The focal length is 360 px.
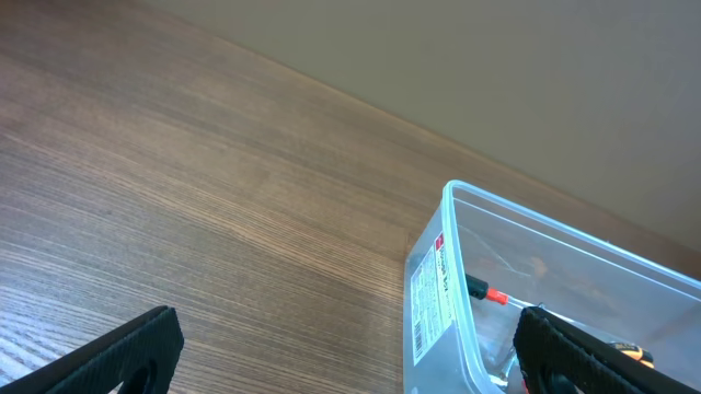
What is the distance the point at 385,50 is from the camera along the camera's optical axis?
1.849 feet

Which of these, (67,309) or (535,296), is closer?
(67,309)

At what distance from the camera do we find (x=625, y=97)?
544mm

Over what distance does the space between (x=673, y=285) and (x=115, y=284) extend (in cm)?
47.0

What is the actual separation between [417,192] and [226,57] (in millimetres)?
354

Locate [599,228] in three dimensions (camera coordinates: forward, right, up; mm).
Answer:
(601, 423, -51)

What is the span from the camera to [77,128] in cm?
32.1

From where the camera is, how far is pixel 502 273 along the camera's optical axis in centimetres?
36.6

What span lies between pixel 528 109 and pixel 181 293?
1.864 feet

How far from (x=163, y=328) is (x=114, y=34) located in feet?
1.728

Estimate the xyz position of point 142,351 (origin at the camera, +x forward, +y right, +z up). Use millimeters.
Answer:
(79, -47, -34)

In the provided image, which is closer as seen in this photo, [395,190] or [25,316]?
[25,316]

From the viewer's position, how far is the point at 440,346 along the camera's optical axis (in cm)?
21.2

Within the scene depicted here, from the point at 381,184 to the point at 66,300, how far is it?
0.323 m

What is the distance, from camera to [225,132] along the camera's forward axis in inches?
15.75

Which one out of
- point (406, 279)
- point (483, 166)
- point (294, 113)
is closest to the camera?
point (406, 279)

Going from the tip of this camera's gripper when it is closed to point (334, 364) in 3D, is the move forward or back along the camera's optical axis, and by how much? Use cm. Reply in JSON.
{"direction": "forward", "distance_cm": 15.6}

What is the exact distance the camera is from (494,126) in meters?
0.605

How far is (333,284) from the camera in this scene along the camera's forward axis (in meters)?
0.303

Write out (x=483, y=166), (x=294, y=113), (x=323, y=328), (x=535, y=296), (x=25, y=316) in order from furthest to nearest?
(x=483, y=166)
(x=294, y=113)
(x=535, y=296)
(x=323, y=328)
(x=25, y=316)

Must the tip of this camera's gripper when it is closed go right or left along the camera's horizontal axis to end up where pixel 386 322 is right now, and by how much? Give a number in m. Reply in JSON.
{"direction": "right", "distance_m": 0.029}

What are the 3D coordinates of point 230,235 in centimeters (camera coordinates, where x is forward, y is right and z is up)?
(29.9, -10.2, -3.2)

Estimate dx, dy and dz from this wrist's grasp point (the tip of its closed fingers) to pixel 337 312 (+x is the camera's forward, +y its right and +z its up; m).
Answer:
(0.189, -0.010, -0.057)

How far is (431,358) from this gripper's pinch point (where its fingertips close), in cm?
15.4

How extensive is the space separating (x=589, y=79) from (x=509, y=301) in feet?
1.275

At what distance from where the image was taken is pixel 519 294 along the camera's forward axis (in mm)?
380

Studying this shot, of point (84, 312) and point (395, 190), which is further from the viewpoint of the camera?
point (395, 190)
